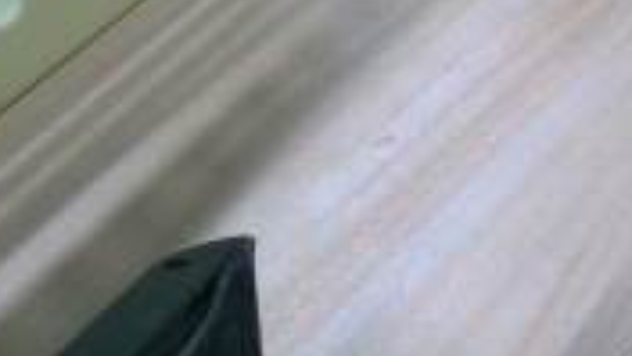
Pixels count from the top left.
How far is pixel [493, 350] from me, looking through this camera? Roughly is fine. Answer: about 12 cm
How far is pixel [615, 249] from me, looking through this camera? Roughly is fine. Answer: about 13 cm
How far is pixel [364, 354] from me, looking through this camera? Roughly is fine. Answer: about 12 cm
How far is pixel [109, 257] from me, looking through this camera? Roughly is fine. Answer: about 14 cm
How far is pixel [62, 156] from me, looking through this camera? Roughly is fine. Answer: about 15 cm
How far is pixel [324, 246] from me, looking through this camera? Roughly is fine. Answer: about 14 cm
